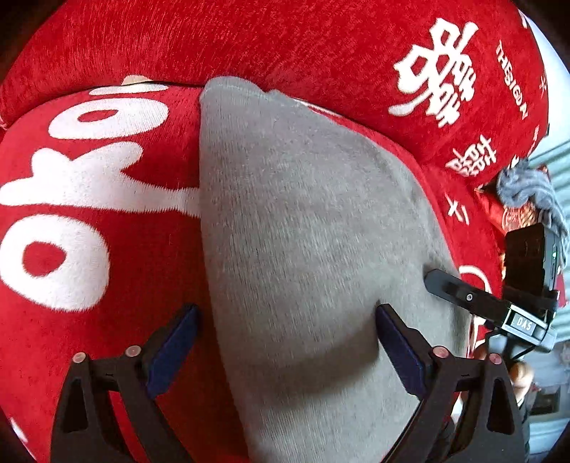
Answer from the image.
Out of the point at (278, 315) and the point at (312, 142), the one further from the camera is the point at (312, 142).
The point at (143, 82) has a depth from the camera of 14.8 cm.
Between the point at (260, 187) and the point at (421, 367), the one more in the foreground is the point at (421, 367).
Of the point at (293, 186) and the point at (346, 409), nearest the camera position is the point at (346, 409).
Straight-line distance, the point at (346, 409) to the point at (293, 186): 12.5 cm.
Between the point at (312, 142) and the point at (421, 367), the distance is 15.5 cm.
